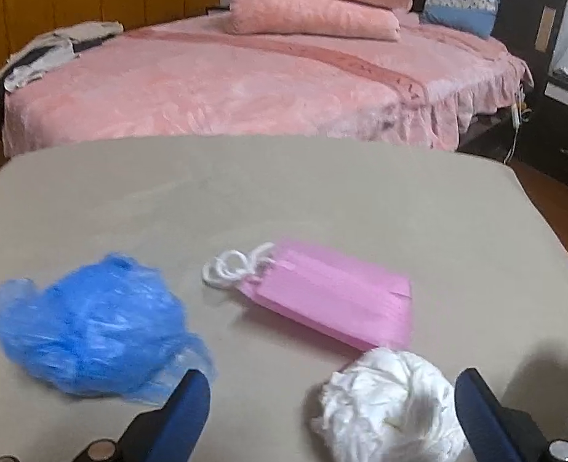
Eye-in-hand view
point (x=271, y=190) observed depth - 28.9 centimetres.
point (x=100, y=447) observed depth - 6.9 centimetres.
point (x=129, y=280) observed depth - 16.1 centimetres.
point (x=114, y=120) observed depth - 53.9 centimetres.
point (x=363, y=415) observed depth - 11.7 centimetres.
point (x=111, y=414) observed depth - 14.4 centimetres.
